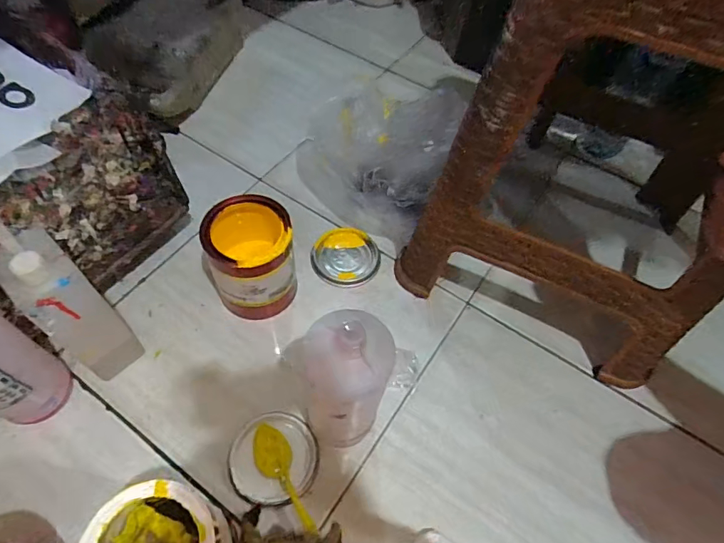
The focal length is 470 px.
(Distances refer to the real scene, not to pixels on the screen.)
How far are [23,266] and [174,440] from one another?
0.858ft

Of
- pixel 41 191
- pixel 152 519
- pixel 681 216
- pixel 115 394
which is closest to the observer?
pixel 152 519

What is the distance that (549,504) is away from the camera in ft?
1.810

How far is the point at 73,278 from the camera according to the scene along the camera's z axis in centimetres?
45.6

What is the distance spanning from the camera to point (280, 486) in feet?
1.723

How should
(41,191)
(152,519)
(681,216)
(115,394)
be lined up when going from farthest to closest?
(681,216)
(115,394)
(41,191)
(152,519)

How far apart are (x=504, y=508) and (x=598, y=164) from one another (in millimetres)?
593

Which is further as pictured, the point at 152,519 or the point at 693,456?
the point at 693,456

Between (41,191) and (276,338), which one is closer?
(41,191)

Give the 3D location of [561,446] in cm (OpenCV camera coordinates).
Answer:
(24.6, 21.7, 58.4)

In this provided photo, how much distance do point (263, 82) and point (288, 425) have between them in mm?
685

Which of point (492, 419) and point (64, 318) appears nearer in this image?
point (64, 318)

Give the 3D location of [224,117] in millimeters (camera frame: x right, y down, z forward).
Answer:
(-259, -289, 864)

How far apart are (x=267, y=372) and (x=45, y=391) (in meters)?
0.252

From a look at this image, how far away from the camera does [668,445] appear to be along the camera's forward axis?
59.6 centimetres

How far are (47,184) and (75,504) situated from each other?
0.351m

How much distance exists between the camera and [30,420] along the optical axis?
0.533 m

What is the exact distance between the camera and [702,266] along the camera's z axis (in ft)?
1.528

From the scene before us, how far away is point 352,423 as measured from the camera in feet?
1.751

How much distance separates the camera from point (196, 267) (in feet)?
2.244

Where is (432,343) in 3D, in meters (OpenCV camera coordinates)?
(0.097, 0.099, 0.643)

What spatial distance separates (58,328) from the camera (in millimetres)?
462

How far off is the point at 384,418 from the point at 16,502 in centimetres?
42.2
